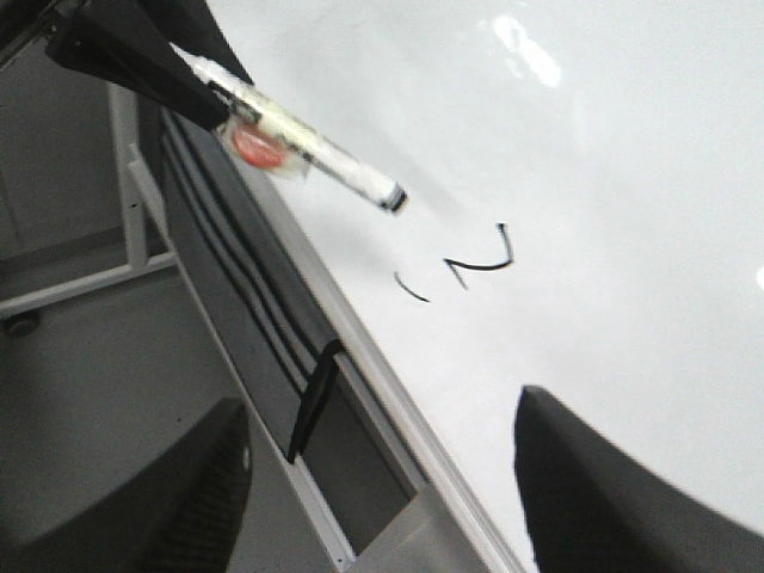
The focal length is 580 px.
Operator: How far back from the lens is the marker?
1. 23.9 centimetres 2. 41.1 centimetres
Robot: 1. 23.9 centimetres
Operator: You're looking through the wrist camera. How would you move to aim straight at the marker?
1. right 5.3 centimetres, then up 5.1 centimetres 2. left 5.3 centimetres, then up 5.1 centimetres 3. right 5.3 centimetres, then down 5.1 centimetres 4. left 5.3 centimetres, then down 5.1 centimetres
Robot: 2. left 5.3 centimetres, then up 5.1 centimetres
